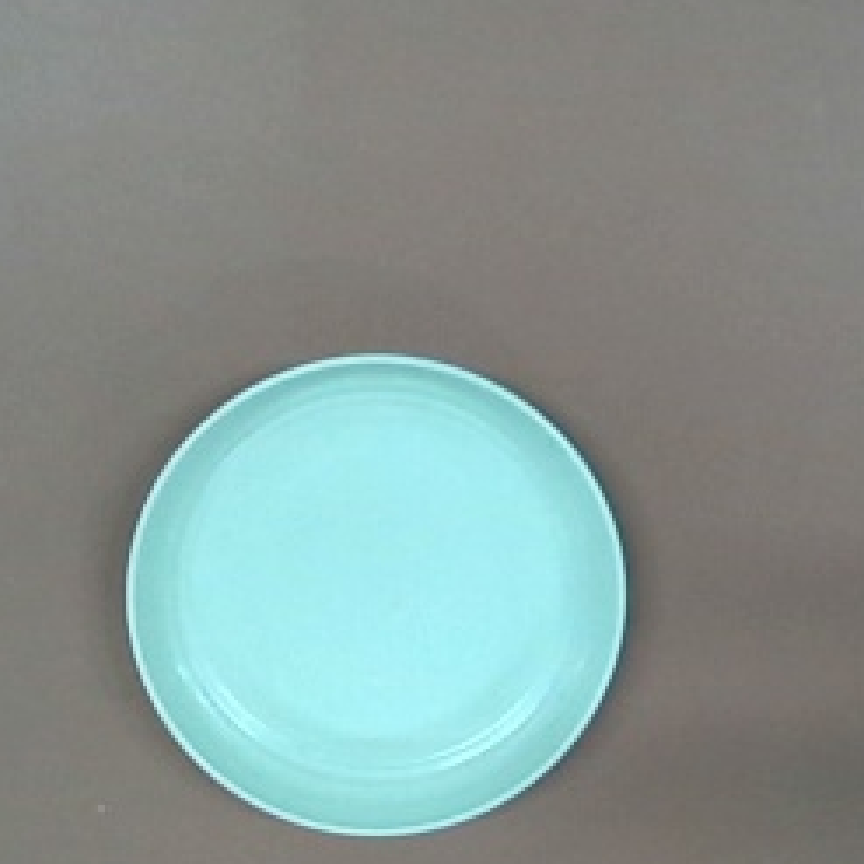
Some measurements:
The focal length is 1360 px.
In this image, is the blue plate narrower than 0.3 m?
yes

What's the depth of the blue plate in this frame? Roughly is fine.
Roughly 0.56 m from the viewpoint.

